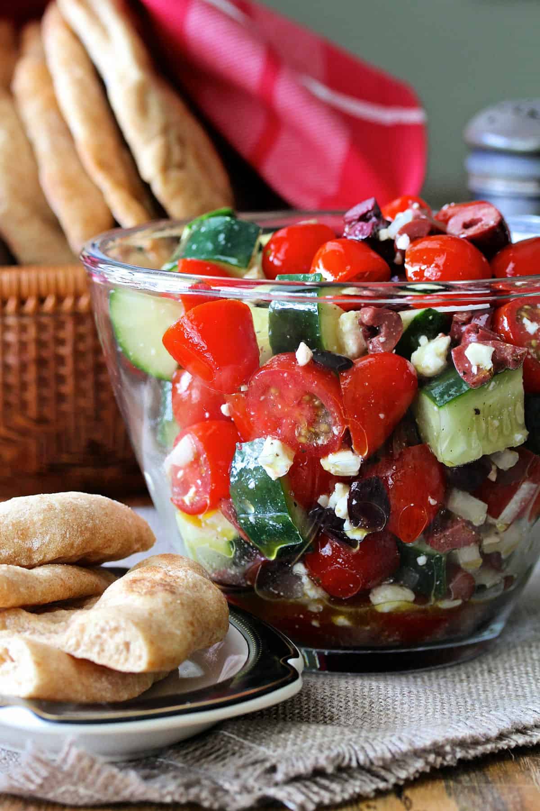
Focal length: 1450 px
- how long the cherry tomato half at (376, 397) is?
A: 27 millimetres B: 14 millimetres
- A
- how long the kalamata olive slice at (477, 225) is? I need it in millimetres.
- 22 millimetres.
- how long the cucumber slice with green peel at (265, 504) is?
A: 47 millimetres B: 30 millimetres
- B
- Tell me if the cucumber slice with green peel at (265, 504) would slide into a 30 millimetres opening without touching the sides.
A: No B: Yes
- B
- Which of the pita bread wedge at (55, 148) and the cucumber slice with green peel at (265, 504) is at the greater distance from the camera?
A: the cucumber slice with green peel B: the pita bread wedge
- B
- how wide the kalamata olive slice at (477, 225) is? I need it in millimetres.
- 12 millimetres.
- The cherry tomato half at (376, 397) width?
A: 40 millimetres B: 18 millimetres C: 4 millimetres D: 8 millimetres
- B
